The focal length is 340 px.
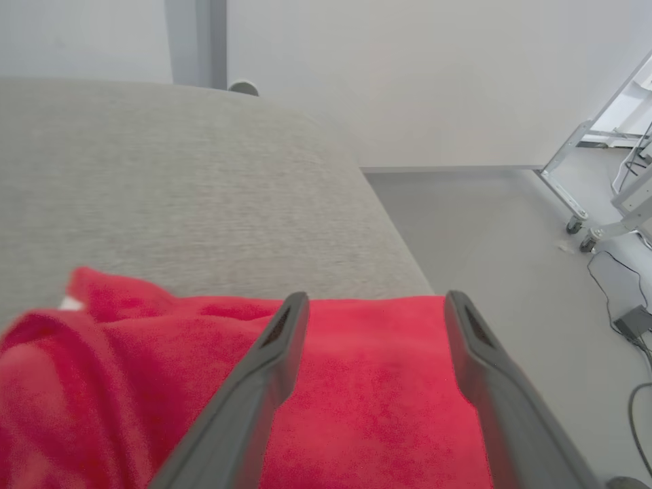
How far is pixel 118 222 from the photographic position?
7.89 inches

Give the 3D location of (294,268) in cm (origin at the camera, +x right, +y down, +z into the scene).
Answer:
(-1.9, 1.5, 21.1)

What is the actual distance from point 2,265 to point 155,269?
62 millimetres

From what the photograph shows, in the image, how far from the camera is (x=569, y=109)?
2.575ft

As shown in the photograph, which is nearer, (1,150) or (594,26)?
(1,150)

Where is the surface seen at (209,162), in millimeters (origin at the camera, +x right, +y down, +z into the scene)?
(-83, -59, 261)

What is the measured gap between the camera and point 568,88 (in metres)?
0.729

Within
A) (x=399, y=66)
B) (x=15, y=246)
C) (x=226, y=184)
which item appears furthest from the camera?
(x=399, y=66)

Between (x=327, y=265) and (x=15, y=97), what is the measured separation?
9.86 inches

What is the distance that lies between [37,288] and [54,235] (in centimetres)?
3.3

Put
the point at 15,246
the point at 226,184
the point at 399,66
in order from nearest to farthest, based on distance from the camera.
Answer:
the point at 15,246, the point at 226,184, the point at 399,66

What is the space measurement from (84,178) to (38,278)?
0.077 metres

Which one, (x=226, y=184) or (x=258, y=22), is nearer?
(x=226, y=184)

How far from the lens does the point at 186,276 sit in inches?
7.35

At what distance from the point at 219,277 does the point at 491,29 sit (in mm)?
639

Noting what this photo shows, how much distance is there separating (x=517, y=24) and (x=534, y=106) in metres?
0.229

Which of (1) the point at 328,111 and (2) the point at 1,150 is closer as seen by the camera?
(2) the point at 1,150

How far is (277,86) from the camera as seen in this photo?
1.762 feet

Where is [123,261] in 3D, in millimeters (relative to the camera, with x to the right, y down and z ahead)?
(-101, 9, 183)

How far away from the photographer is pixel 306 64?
52.7 cm

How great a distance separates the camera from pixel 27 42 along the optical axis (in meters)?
0.385

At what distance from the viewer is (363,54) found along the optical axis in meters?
0.535

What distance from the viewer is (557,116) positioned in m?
0.793
